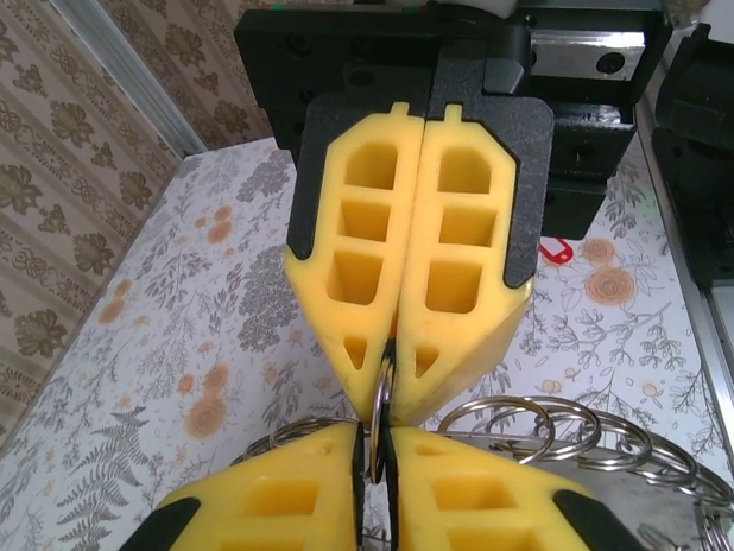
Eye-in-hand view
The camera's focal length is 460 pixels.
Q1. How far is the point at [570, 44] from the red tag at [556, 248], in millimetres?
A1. ~354 millimetres

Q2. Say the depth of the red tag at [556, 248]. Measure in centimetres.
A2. ~43.9 centimetres

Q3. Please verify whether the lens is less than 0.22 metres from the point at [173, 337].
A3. Nope

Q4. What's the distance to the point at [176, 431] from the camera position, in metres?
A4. ~0.466 metres

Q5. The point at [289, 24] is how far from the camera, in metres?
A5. ~0.113 metres

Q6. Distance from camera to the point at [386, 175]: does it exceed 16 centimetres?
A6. Nope

